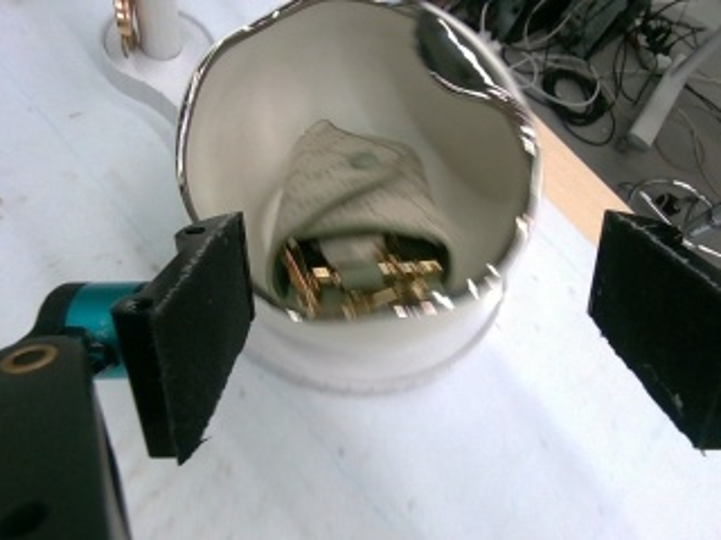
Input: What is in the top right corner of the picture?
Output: It is a tangle of cables on the floor.
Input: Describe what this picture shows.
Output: A robot gripper is held over a white table, where a silver-rimmed pale container holds a beige item and some shiny gold-coloured pieces.
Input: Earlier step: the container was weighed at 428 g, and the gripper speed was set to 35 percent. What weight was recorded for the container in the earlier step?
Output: The container was recorded at 428 g.
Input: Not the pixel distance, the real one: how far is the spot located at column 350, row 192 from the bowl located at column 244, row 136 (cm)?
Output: roughly 6.1 centimeters
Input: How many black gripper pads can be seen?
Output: Two.
